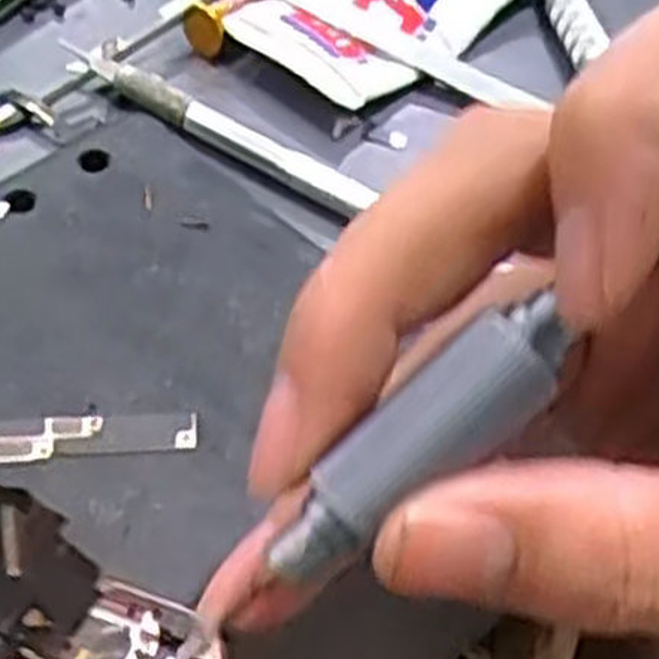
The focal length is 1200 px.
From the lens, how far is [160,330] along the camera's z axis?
24.1 cm

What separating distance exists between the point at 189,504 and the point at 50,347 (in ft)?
0.150

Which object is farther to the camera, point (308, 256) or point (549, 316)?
point (308, 256)

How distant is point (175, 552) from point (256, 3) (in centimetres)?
17.1

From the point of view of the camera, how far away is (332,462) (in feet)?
0.538

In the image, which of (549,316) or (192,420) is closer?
(549,316)

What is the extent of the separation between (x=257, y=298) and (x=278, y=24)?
10.2 cm

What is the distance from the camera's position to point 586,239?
0.153 metres

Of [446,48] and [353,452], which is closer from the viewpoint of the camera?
[353,452]

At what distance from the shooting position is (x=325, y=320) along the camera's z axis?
16.5 cm

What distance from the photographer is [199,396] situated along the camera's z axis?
229mm

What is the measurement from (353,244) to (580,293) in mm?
32

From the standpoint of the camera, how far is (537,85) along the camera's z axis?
333 millimetres

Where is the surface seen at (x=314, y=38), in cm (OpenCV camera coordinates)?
(-0.4, -7.6, 31.9)

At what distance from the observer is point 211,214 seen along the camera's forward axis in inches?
10.37

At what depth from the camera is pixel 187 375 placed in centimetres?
23.3

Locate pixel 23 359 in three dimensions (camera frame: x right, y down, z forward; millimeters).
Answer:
(-60, 6, 234)

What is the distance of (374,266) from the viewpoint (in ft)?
0.536

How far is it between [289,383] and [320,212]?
125 mm

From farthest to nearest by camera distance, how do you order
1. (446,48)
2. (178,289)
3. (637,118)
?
1. (446,48)
2. (178,289)
3. (637,118)

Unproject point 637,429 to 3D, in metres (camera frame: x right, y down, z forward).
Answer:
(0.057, 0.018, 0.220)

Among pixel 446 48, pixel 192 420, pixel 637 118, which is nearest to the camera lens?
pixel 637 118
